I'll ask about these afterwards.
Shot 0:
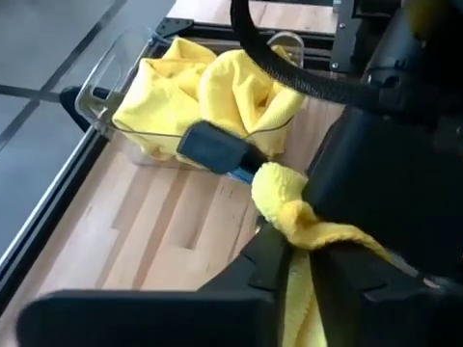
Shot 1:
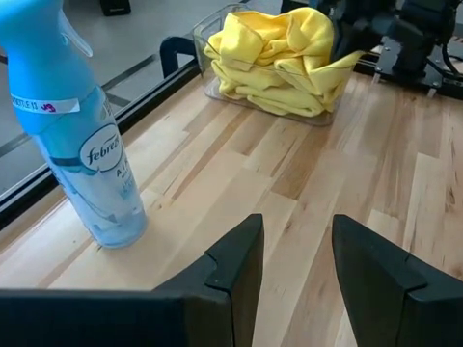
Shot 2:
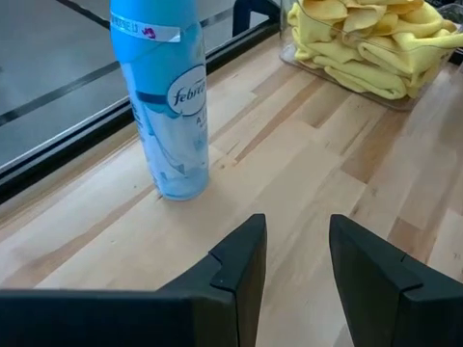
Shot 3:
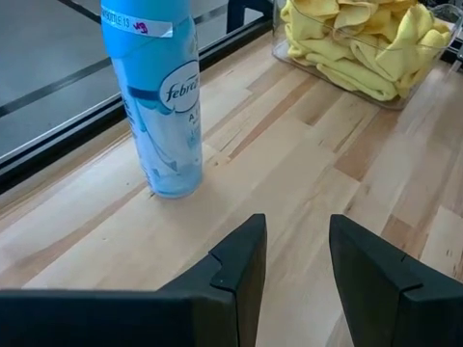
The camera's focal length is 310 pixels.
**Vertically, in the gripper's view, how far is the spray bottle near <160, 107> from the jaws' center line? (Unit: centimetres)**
Shift 2.5 centimeters up to line up.

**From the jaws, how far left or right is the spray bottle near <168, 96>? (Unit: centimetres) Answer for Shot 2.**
Something like 8.4 centimeters left.

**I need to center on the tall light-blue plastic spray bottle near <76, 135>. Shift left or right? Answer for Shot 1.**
left

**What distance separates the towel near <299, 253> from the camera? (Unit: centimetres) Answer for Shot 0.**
About 9.5 centimeters from the camera.

